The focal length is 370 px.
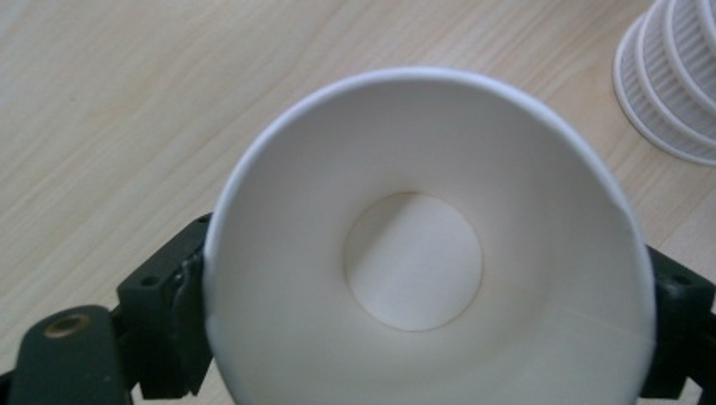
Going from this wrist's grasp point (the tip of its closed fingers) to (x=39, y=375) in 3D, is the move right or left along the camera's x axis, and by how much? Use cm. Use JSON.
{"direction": "left", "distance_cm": 5.4}

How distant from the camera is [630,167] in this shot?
154mm

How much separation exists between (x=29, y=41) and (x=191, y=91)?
98mm

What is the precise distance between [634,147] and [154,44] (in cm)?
23.3

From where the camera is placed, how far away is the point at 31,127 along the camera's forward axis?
7.25 inches

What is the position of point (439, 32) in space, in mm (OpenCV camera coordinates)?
(40, -80, 173)

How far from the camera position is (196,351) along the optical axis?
69 mm

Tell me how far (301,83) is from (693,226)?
17.9cm

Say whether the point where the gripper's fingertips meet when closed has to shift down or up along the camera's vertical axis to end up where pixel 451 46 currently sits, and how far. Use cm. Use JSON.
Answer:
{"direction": "up", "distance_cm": 8.0}

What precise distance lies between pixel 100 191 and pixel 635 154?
244 millimetres

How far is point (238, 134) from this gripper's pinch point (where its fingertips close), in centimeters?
9.8

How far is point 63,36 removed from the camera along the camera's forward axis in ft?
0.63

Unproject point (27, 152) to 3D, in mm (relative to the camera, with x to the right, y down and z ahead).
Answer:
(-165, -25, 182)

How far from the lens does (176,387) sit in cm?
6.7

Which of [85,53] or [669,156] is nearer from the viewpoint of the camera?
[669,156]

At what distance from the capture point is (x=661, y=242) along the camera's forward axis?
14.8 cm

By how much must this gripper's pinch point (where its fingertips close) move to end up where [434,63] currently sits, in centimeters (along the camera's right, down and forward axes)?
(2.6, -7.2, 5.8)

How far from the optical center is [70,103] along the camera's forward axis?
0.18 meters

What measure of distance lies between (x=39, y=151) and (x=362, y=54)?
0.549 feet

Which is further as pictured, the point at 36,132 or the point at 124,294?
the point at 36,132

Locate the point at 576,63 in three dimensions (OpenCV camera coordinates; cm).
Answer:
(10.0, -6.3, 16.5)

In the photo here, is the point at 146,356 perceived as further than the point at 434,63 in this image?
No

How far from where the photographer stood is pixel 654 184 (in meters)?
0.15

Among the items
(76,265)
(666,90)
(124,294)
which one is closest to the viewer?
(124,294)

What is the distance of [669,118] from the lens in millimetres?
140

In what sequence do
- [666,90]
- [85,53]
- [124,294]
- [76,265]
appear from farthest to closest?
[85,53], [76,265], [666,90], [124,294]

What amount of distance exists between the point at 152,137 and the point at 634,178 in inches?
8.63
